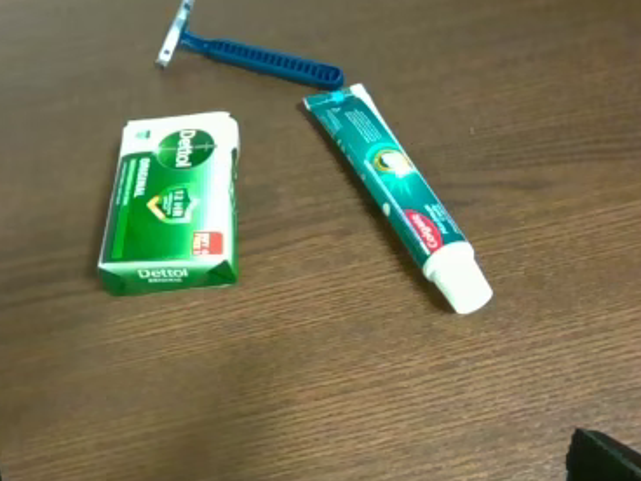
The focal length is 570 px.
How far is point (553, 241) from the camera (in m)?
0.25
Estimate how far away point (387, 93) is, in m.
0.32
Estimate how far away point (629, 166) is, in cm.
27.0
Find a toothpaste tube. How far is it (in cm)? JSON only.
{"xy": [345, 110], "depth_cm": 29.3}
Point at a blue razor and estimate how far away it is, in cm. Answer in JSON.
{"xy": [267, 61], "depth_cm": 32.8}
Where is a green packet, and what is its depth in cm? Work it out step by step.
Location: (166, 251)
Edges: (111, 202), (235, 203)
Span in the image = sqrt((235 - 111)^2 + (203 - 202)^2) = 124 px
Real span: about 5.6 cm
Distance from the camera = focal length * real span / span in the image = 570 * 5.6 / 124 = 25.7 cm
